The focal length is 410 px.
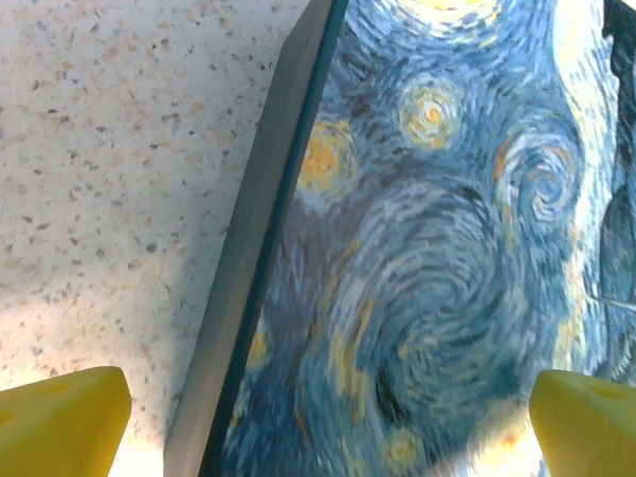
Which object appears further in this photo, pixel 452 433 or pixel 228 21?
pixel 228 21

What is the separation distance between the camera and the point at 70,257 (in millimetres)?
129

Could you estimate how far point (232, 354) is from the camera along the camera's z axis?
0.07 metres

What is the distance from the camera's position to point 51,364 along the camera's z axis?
0.419ft

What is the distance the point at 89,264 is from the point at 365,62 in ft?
0.35

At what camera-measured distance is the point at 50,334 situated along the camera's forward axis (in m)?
0.13

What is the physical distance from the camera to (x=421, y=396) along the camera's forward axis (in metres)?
0.08

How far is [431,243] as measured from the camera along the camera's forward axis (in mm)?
83

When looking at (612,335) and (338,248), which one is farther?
(612,335)

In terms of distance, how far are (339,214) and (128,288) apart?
90 millimetres

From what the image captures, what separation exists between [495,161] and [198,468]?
3.29 inches

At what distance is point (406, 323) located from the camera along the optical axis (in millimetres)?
82

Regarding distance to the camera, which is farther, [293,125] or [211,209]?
[211,209]

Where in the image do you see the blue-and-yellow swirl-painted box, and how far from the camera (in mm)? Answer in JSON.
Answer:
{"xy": [406, 252], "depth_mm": 81}

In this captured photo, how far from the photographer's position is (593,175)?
98 mm

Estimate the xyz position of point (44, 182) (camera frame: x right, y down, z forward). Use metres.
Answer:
(-0.084, -0.017, 0.126)

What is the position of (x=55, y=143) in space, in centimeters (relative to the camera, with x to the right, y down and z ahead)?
(-8.1, -2.9, 12.6)

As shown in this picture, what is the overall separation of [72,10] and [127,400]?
4.60 inches
